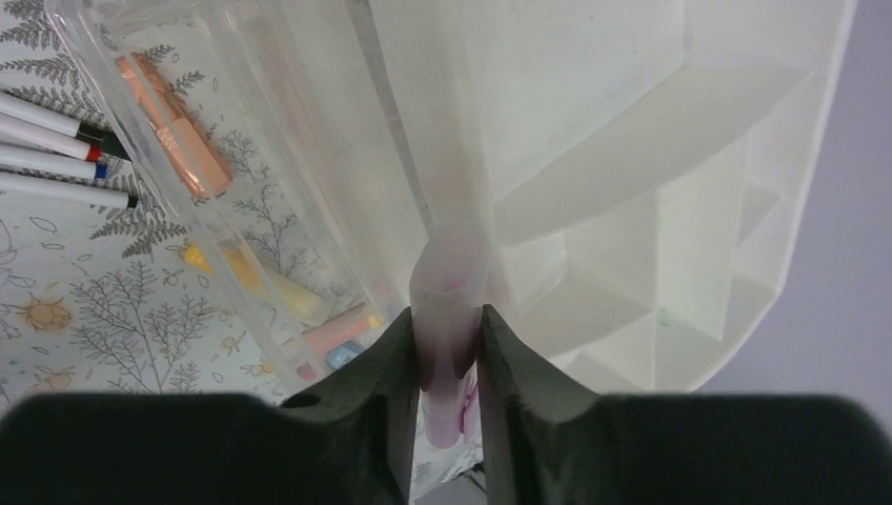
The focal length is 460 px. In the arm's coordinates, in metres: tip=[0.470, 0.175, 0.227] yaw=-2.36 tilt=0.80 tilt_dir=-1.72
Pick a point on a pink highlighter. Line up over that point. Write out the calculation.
Pink highlighter: at (447, 283)
Where the gripper would land: (239, 180)
Error right in the image ≈ -0.021 m, after correcting for the viewing angle (in raw pixels, the point is right of the landing spot)
Error up in the image ≈ 0.030 m, after correcting for the viewing angle (in raw pixels, the point is below the landing spot)
Image right, in the arm's axes = (cos(yaw), sin(yaw)) = (cos(-2.36), sin(-2.36)) = (-0.710, -0.704)
Image up, in the arm's axes = (-sin(yaw), cos(yaw)) = (0.704, -0.710)
Move = error right · image right + error up · image up = -0.021 · (-0.710, -0.704) + 0.030 · (0.704, -0.710) = (0.036, -0.007) m
New position = tip + move = (0.470, 0.175) + (0.036, -0.007) = (0.506, 0.168) m
Length of the move = √(0.036² + (-0.007)²) = 0.037 m
Already lined up (within 0.02 m)? 0.037 ≥ 0.02, so no
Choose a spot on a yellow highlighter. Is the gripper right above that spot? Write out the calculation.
Yellow highlighter: at (307, 305)
Where the gripper would land: (239, 180)
Error right in the image ≈ 0.031 m
Error up in the image ≈ -0.107 m
Image right, in the arm's axes = (cos(yaw), sin(yaw)) = (cos(-2.36), sin(-2.36)) = (-0.710, -0.704)
Image up, in the arm's axes = (-sin(yaw), cos(yaw)) = (0.704, -0.710)
Move = error right · image right + error up · image up = 0.031 · (-0.710, -0.704) + (-0.107) · (0.704, -0.710) = (-0.097, 0.054) m
New position = tip + move = (0.470, 0.175) + (-0.097, 0.054) = (0.373, 0.229) m
Length of the move = √((-0.097)² + 0.054²) = 0.111 m
Lined up (within 0.02 m)? 0.111 ≥ 0.02, so no
